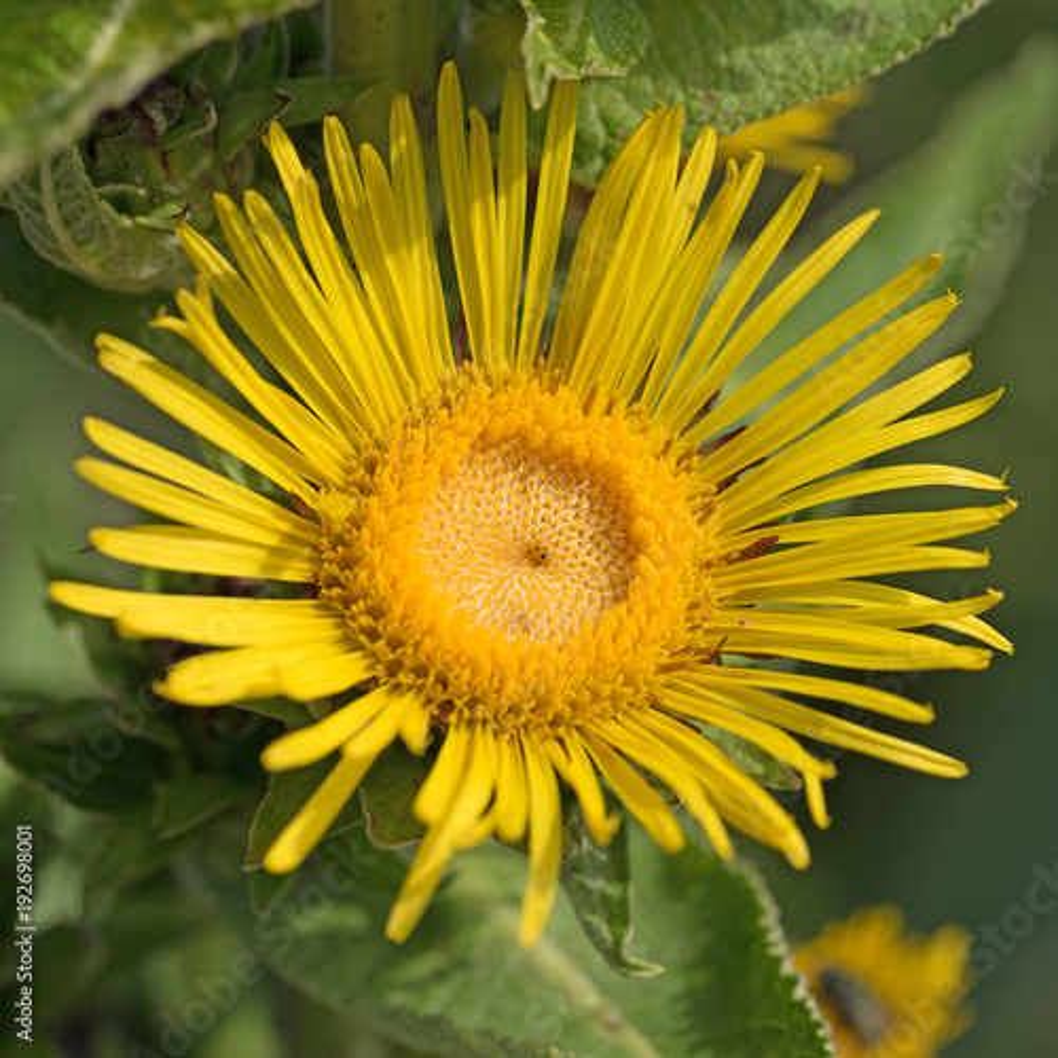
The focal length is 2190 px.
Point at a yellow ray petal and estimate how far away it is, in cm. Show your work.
Pixel: (824, 726)
Opposite edges: (680, 680), (963, 773)
Apparent size = sqrt((963 - 680)^2 + (773 - 680)^2) = 298 px
Actual size ≈ 2.1 cm
Depth = focal length * actual size / apparent size = 2190 * 2.1 / 298 = 15.4 cm
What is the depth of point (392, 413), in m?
0.184
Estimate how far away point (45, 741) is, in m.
0.187
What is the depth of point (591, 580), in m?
0.184
